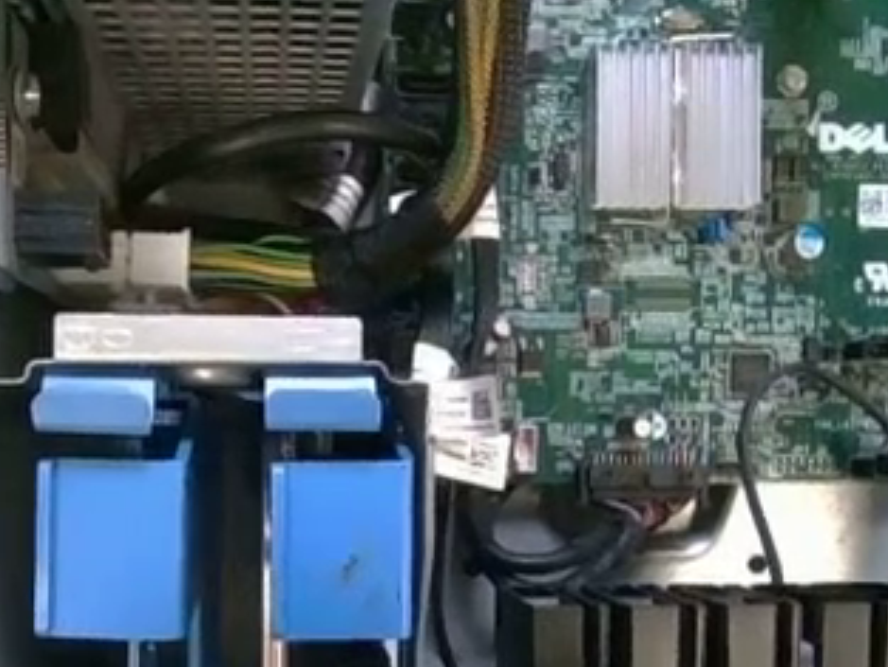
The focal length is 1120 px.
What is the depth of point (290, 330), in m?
0.162
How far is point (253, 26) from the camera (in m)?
0.188
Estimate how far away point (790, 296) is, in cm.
30.4
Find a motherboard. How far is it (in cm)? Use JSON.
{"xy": [739, 185], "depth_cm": 29.3}
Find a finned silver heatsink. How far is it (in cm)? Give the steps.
Pixel: (676, 106)
Edge pixels: (591, 126), (761, 126)
Apparent size = 761 - 591 = 170 px
Actual size: about 4.5 cm
Distance from the camera = focal length * actual size / apparent size = 1120 * 4.5 / 170 = 29.6 cm
